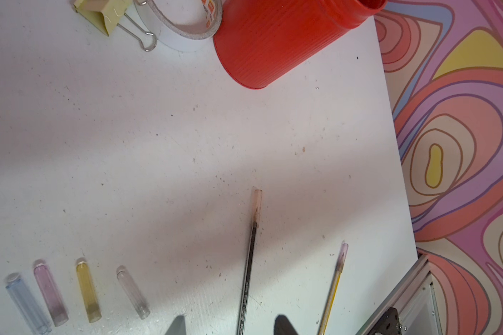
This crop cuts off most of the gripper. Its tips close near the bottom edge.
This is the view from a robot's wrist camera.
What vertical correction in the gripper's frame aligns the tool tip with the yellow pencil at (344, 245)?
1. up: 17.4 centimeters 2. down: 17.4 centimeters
2
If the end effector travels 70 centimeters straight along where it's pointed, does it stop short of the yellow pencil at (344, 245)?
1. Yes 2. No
2
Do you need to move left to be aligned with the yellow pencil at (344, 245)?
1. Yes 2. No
2
